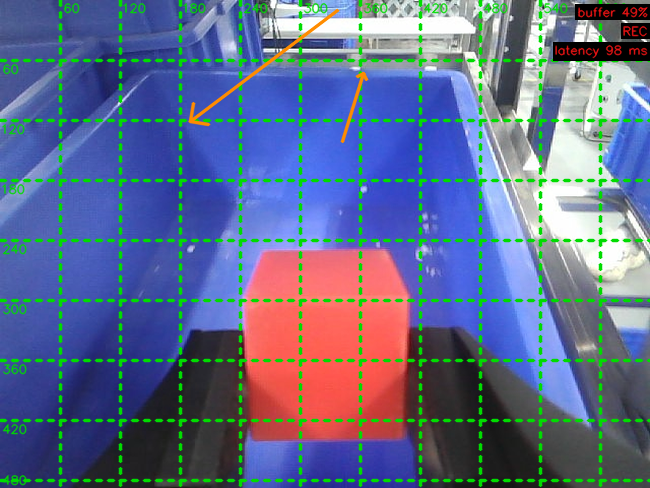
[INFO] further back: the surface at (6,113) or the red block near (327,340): the surface at (6,113)
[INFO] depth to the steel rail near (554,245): 52.3 centimeters
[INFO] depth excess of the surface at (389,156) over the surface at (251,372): 48.6 centimeters
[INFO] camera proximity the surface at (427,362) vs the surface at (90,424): the surface at (427,362)
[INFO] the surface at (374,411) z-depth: 11.1 centimeters
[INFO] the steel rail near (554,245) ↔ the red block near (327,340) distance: 48.0 centimeters
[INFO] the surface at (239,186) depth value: 63.0 centimeters
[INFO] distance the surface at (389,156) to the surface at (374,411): 50.2 centimeters
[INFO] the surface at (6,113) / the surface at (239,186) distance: 26.3 centimeters
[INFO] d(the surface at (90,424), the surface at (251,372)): 36.4 centimeters
